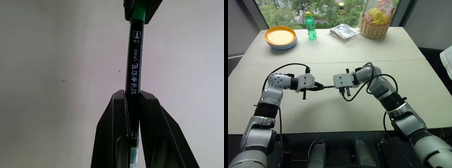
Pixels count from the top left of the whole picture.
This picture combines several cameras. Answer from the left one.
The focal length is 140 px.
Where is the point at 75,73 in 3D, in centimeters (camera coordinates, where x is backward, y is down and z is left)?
(-13.0, -0.9, 3.2)

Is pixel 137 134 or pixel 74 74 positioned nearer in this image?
pixel 137 134

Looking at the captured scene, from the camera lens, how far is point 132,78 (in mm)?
88

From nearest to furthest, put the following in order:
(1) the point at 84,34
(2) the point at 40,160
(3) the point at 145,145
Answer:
(3) the point at 145,145
(2) the point at 40,160
(1) the point at 84,34

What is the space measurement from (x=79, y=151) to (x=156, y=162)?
0.249 feet

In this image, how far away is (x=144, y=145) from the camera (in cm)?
7.3

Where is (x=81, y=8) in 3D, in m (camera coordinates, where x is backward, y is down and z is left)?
(-0.139, -0.077, 0.029)

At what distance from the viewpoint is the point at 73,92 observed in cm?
12.7

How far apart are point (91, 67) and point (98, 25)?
1.75 inches

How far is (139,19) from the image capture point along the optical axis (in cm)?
9.1

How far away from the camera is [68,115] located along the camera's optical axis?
0.400 feet

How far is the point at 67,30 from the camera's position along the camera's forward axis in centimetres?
13.2

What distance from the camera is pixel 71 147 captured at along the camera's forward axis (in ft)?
0.385

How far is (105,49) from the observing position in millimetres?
140

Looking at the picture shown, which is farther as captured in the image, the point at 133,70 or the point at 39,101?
the point at 39,101

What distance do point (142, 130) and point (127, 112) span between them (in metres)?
0.015

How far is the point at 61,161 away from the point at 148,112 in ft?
0.293

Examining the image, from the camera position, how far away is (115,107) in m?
0.072

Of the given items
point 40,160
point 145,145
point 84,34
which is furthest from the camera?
point 84,34

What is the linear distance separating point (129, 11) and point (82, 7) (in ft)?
0.226

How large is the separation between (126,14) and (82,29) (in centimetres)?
5.8

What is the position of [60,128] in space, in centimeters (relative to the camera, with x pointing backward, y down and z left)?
(-11.8, 3.8, 4.3)
